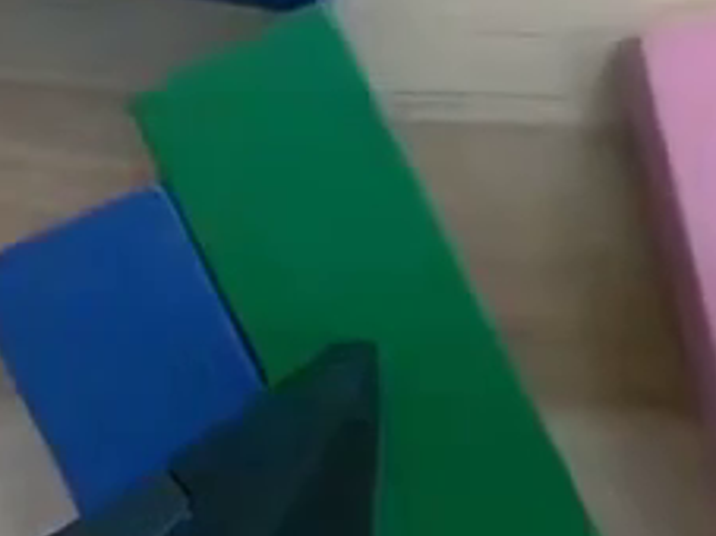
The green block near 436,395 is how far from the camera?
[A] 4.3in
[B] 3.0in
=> A
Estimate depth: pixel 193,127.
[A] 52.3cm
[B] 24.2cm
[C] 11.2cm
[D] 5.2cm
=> C
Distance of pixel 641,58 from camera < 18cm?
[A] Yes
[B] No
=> A
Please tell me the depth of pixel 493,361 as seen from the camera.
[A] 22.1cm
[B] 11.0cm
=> B
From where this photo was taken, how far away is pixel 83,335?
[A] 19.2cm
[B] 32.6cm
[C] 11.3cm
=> C
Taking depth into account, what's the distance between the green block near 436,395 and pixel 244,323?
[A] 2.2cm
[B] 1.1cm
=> A
